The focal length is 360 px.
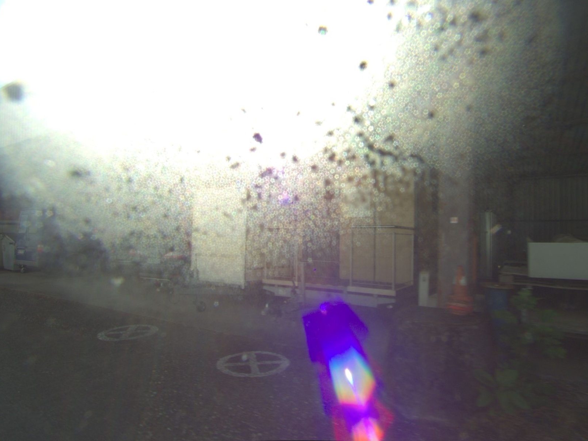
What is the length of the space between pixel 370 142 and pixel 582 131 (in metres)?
8.95

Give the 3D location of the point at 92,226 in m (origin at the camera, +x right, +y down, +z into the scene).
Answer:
(-7.19, 0.21, 12.97)

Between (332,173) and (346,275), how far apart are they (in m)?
1.89

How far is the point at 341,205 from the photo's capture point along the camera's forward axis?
22.4 ft

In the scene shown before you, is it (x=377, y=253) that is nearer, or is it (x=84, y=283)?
(x=377, y=253)

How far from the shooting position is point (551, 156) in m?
12.9

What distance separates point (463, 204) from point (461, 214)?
0.11 m

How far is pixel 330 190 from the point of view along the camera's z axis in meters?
6.97

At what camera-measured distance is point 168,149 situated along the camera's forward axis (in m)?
15.7

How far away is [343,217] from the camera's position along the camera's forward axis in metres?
6.82

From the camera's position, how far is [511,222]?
15762 mm

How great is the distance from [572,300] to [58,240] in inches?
536

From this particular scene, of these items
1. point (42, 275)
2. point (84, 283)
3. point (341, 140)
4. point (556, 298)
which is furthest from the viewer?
point (42, 275)

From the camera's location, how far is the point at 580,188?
47.7ft

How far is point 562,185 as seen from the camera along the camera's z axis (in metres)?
14.9

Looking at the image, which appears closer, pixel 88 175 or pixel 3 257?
pixel 3 257

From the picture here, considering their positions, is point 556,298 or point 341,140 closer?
point 556,298

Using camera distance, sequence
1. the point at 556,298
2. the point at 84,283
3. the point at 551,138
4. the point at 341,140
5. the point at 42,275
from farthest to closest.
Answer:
the point at 42,275 > the point at 551,138 > the point at 84,283 > the point at 341,140 > the point at 556,298

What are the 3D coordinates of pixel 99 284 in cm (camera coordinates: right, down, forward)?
(-555, 177, 1033)

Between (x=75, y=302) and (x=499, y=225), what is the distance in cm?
1600

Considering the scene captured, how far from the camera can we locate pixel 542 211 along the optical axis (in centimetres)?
1520

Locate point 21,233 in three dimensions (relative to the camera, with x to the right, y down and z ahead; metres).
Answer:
(-9.25, 0.45, 12.41)

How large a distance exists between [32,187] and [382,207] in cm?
2924
